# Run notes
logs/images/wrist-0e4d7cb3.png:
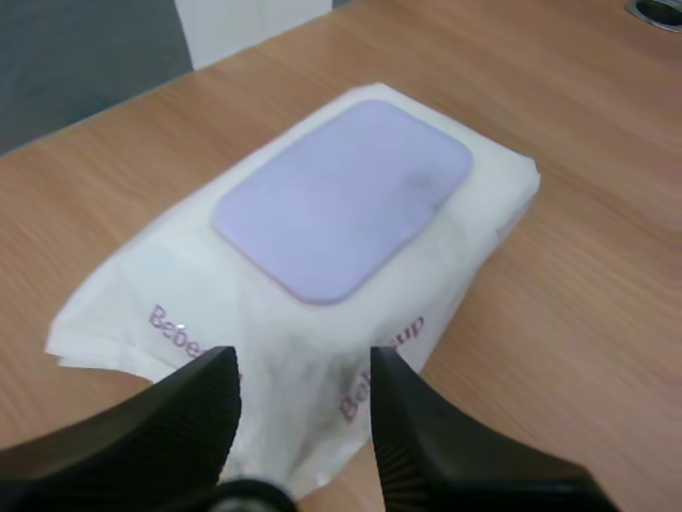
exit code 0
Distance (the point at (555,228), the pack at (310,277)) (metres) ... 0.197
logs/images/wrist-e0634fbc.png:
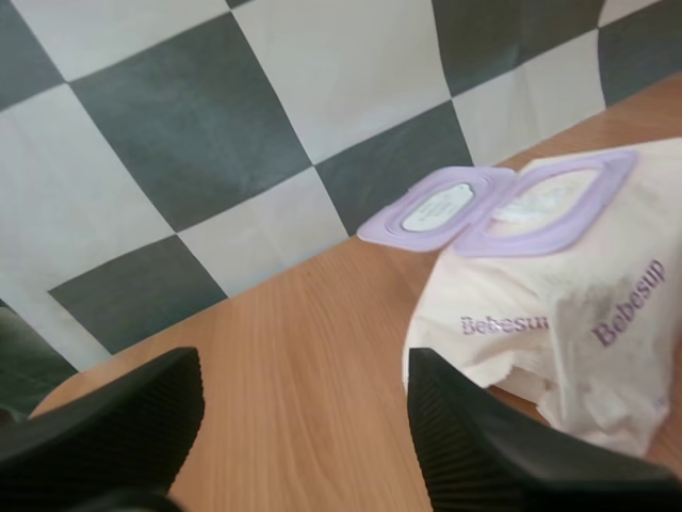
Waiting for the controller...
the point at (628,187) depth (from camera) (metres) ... 0.202
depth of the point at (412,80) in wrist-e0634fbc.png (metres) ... 0.394
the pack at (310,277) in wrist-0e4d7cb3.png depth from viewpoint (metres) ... 0.146
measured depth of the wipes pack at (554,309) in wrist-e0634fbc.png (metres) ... 0.165
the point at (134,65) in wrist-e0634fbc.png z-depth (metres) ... 0.339
